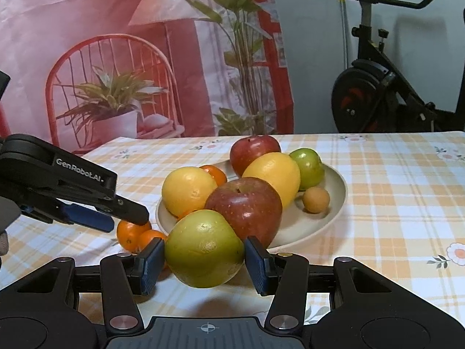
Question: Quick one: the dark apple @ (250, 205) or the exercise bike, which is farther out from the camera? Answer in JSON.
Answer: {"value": "exercise bike"}

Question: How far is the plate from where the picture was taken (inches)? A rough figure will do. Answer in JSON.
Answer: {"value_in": 9}

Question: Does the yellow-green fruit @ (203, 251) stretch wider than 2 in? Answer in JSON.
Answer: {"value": false}

